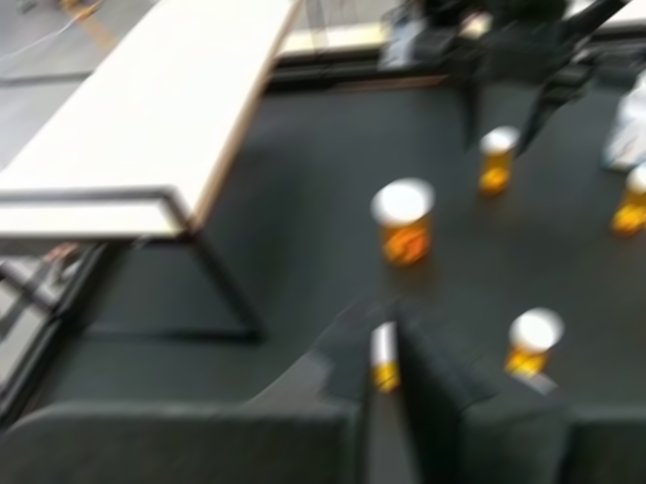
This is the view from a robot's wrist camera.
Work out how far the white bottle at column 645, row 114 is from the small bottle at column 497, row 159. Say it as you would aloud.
fourteen centimetres
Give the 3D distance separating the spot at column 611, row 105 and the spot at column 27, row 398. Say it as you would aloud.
sixty-eight centimetres
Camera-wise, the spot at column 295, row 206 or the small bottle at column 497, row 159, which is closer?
the small bottle at column 497, row 159
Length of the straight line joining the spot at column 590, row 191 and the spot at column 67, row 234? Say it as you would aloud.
forty-six centimetres
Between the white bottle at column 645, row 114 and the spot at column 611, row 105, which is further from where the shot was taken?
the spot at column 611, row 105
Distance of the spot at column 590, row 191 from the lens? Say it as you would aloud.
forty-two centimetres
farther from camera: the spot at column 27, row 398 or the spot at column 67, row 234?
the spot at column 27, row 398
